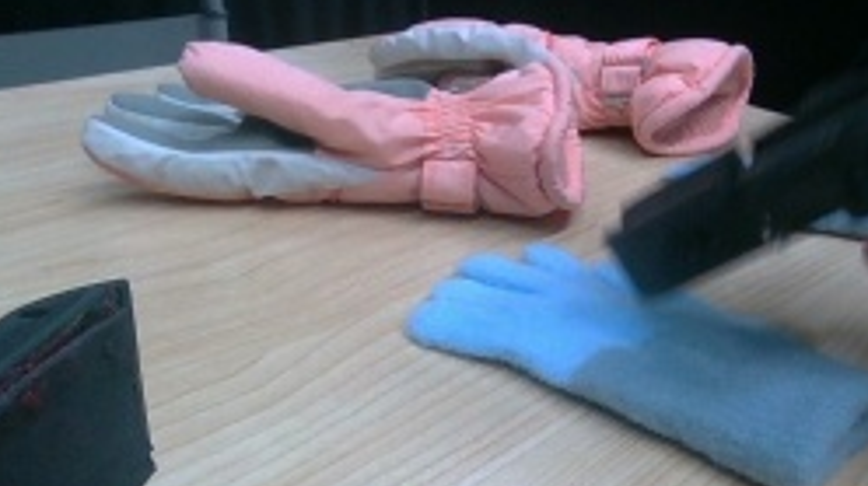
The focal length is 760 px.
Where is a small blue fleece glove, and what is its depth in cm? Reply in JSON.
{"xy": [684, 365], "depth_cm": 20.8}
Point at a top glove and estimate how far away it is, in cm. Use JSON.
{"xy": [670, 89], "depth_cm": 37.5}
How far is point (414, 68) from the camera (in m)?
0.431
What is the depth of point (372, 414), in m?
0.206
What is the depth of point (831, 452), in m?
0.182
